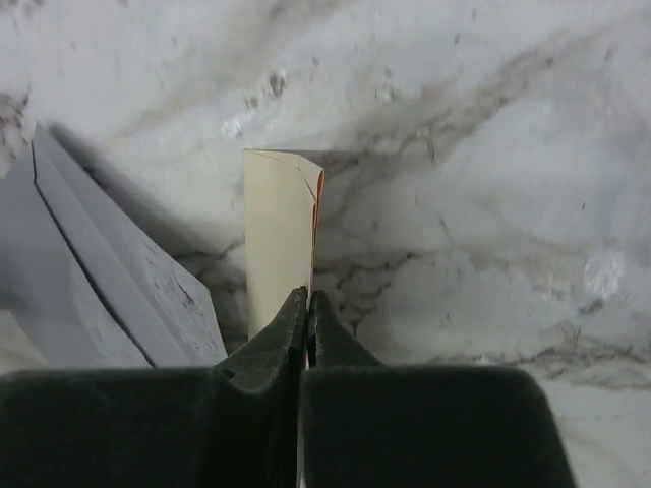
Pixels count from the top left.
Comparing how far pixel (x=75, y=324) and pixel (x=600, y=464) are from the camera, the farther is pixel (x=75, y=324).
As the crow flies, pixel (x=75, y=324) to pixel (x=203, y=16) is 7.4 inches.
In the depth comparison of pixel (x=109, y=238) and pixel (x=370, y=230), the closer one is pixel (x=370, y=230).
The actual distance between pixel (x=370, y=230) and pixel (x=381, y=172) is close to 0.9 inches.
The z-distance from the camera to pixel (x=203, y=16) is 5.9 inches.
